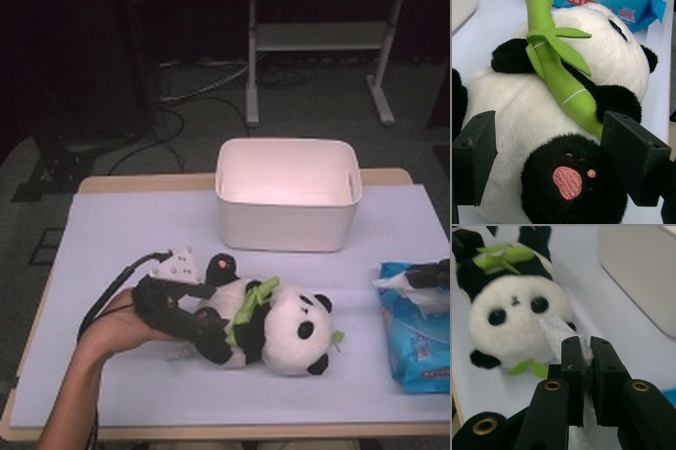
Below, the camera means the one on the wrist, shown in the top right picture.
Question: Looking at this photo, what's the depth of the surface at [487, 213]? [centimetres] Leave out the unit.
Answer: 13.0

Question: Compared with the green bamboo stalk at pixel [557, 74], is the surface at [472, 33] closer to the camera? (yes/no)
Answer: no

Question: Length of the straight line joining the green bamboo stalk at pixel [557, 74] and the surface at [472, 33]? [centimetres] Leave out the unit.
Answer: 23.4

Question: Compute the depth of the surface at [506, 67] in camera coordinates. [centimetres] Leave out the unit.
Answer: 13.7

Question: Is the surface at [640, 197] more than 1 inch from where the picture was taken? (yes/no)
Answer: yes

